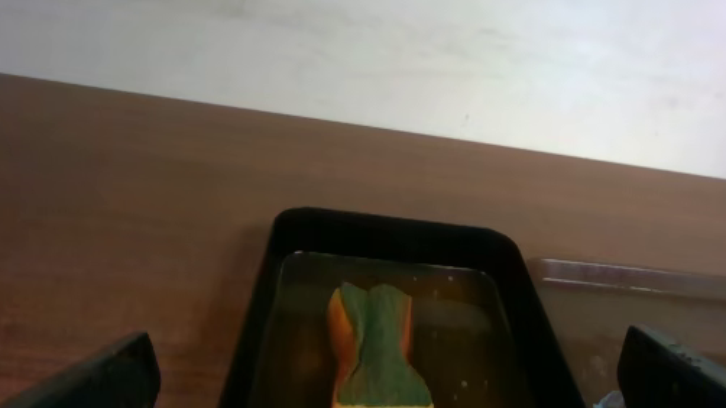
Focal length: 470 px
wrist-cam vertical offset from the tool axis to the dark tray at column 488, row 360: Down 168 millimeters.
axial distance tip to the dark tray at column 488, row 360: 159 millimeters.
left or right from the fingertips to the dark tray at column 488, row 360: Right.
